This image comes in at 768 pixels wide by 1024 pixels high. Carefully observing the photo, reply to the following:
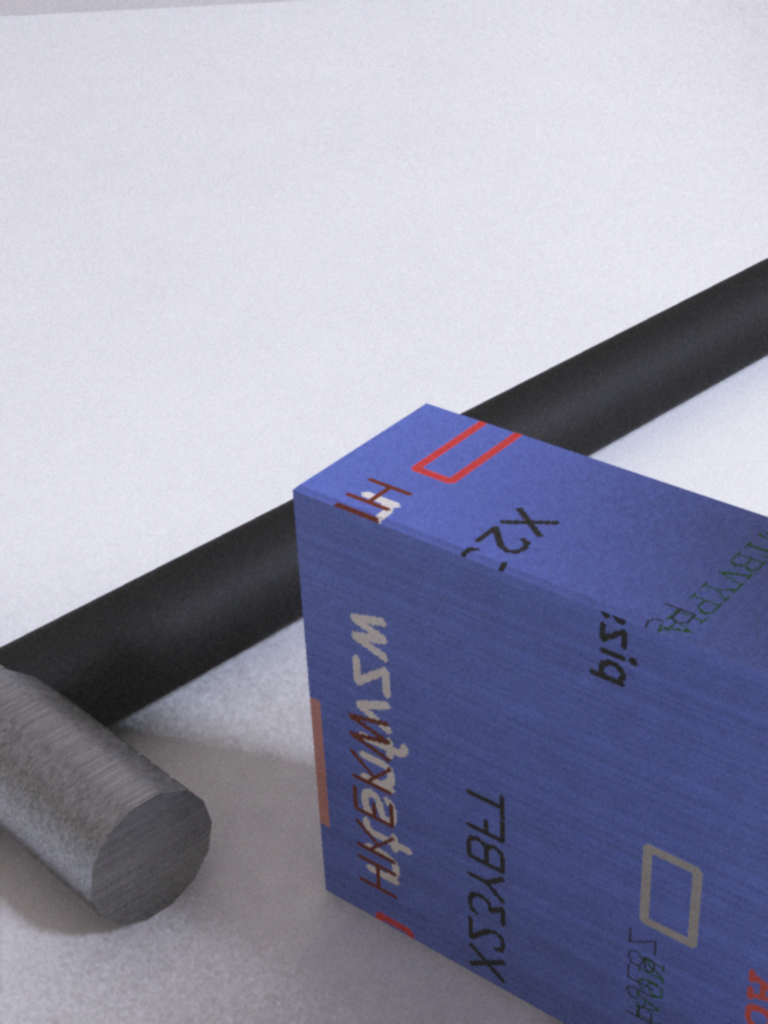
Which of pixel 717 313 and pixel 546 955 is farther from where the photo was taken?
pixel 717 313

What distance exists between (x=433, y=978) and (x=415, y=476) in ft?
0.297

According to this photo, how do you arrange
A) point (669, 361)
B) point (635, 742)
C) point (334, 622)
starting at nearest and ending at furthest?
point (635, 742) → point (334, 622) → point (669, 361)

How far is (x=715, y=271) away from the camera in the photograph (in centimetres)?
53.6

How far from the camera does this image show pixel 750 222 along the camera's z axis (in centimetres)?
56.9

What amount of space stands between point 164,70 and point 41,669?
48.2cm

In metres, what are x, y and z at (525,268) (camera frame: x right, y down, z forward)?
(0.046, -0.080, 0.544)

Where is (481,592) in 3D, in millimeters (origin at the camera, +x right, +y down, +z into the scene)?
(14, 12, 243)

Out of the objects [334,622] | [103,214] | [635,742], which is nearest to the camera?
[635,742]

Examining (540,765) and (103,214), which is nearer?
(540,765)

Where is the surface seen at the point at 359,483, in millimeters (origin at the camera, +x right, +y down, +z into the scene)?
(-4, -4, 259)

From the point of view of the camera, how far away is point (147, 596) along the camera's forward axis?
0.346 m

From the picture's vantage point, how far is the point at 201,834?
0.996 feet

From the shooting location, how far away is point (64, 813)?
0.294 metres

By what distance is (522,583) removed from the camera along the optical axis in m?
0.236

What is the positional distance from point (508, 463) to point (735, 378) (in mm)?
226

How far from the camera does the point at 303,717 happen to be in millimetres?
350

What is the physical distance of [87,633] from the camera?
0.336 metres

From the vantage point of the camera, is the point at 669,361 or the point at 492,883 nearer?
the point at 492,883

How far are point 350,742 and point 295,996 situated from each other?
0.046 metres

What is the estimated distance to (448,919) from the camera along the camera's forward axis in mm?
285

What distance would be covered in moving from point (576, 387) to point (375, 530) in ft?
0.587

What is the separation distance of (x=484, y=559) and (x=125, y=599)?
0.126 meters
